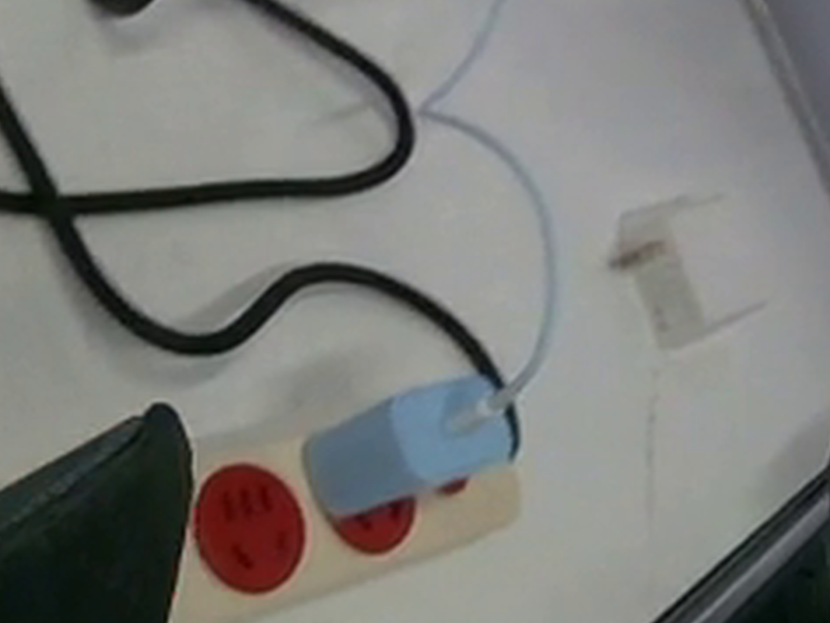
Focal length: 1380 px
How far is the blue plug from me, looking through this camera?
approx. 38.1 cm
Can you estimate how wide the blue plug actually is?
approx. 2.7 cm
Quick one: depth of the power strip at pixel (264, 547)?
approx. 38.3 cm
